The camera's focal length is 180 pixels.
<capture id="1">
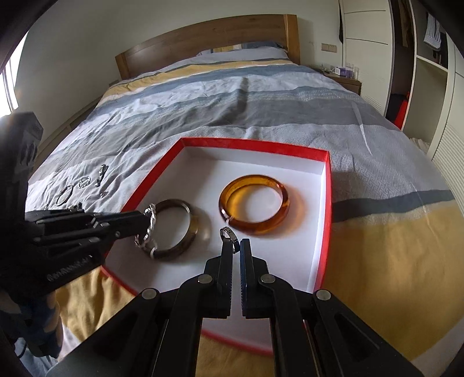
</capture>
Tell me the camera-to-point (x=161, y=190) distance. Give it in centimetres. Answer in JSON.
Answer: {"answer_cm": 22.4}
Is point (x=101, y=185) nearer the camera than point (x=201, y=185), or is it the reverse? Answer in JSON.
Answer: {"answer": "point (x=201, y=185)"}
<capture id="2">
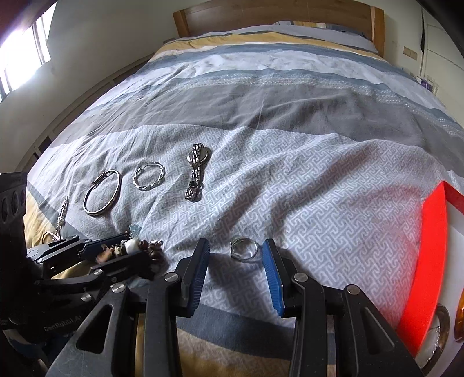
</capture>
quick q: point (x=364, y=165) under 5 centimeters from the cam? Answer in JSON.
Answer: {"answer": false}
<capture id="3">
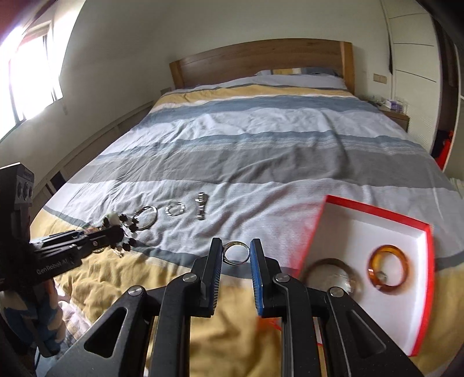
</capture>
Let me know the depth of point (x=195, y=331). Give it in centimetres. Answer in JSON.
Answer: {"answer_cm": 17.4}
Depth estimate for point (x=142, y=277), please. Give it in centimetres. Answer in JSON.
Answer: {"answer_cm": 24.4}
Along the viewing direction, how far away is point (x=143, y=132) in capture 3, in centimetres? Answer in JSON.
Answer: {"answer_cm": 93.3}
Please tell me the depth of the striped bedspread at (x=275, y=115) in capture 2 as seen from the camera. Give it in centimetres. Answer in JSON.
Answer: {"answer_cm": 19.7}
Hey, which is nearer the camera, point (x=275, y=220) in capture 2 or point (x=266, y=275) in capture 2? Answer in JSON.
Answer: {"answer": "point (x=266, y=275) in capture 2"}
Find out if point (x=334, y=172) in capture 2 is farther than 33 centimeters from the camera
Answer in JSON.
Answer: {"answer": false}
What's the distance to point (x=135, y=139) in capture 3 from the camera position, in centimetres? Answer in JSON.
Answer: {"answer_cm": 85.8}
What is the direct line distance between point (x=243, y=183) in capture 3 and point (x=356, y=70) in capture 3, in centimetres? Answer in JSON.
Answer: {"answer_cm": 178.6}
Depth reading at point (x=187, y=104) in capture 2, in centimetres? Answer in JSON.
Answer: {"answer_cm": 26.3}
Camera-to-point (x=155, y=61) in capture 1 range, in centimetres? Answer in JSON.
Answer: {"answer_cm": 126.2}
